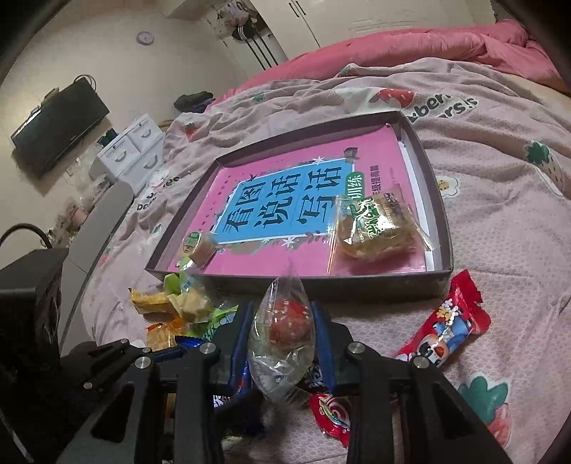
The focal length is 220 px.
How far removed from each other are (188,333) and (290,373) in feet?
0.383

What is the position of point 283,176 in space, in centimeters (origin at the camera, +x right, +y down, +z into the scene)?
(0.1, -9.1, 26.4)

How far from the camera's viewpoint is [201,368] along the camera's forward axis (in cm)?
6.5

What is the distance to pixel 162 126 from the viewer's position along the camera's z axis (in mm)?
1365

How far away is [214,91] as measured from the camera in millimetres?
2132

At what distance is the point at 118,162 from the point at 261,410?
5.091 ft

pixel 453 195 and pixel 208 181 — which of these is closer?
pixel 453 195

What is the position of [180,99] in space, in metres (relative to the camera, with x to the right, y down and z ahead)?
(-1.033, -1.520, 1.655)

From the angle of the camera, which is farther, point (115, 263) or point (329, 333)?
point (115, 263)

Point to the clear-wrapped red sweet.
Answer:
[289, 321]

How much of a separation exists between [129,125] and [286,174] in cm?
190.3

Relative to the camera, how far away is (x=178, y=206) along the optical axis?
0.353m

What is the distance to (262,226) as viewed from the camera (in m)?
0.224

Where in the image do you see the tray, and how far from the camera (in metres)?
[437,201], 0.121 metres

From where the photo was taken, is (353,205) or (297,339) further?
(353,205)

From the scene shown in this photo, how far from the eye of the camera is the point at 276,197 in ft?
0.799

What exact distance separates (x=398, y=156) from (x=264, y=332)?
211 millimetres

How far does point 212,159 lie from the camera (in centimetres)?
42.3

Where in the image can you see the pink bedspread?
(499,232)

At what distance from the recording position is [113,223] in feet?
3.275
